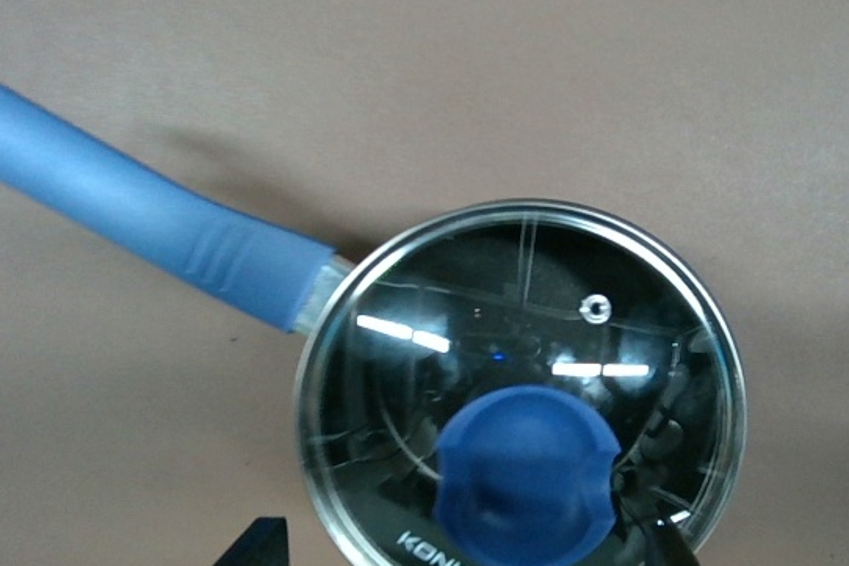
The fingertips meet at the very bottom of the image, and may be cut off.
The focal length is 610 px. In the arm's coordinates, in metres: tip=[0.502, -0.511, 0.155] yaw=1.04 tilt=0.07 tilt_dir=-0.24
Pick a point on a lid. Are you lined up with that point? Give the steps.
Lid: at (523, 391)
Spot straight below the gripper: (471, 518)
Gap right in the image ≈ 0.017 m
Gap up in the image ≈ 0.040 m
Image right, in the arm's axes = (cos(yaw), sin(yaw)) = (cos(1.04), sin(1.04)) = (0.506, 0.862)
Image up, in the arm's axes = (-sin(yaw), cos(yaw)) = (-0.862, 0.506)
Move = gap right × image right + gap up × image up = 0.017 × (0.506, 0.862) + 0.040 × (-0.862, 0.506) = (-0.026, 0.035) m
Goal = tip + move = (0.502, -0.511) + (-0.026, 0.035) = (0.476, -0.476) m
Length of the move = √((-0.026)² + 0.035²) = 0.044 m
Lined up (within 0.02 m)? 0.044 ≥ 0.02, so no
